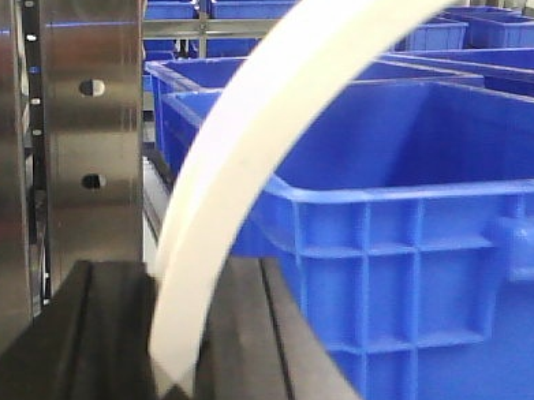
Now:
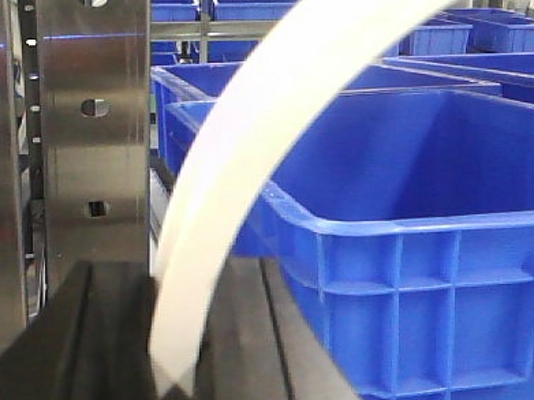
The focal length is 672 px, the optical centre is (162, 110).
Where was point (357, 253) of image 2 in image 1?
[329, 219]
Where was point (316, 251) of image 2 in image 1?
[293, 218]
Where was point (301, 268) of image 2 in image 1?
[280, 234]
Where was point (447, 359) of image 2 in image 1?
[413, 318]
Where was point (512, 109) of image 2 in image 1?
[491, 99]
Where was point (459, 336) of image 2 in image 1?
[425, 297]
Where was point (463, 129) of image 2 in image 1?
[446, 118]
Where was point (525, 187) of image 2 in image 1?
[503, 172]
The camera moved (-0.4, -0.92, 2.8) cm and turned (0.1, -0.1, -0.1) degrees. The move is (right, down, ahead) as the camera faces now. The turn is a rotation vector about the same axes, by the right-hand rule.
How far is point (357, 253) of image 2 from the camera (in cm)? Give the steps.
In image 1: (329, 219)
Lens distortion: small
Corrected for the turn = (329, 219) rotated by (-0.1, 0.1, 0.1) degrees = (330, 221)
Disparity in y = 221 - 253 = -32 px
Pixels from centre = 221 - 110 = 111 px
Depth = (focal length * move down - pixels from centre * move ahead) / disparity = (672 * (-0.92) - 111 * 2.8) / (-32) = (-618.24 - 310.8) / (-32) = -929.04 / (-32) = 29.0 cm
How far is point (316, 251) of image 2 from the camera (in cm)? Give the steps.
In image 1: (293, 218)
Lens distortion: small
Corrected for the turn = (293, 218) rotated by (-0.1, 0.1, 0.1) degrees = (294, 219)
Disparity in y = 219 - 251 = -32 px
Pixels from centre = 219 - 110 = 109 px
Depth = (focal length * move down - pixels from centre * move ahead) / disparity = (672 * (-0.92) - 109 * 2.8) / (-32) = (-618.24 - 305.2) / (-32) = -923.44 / (-32) = 28.9 cm
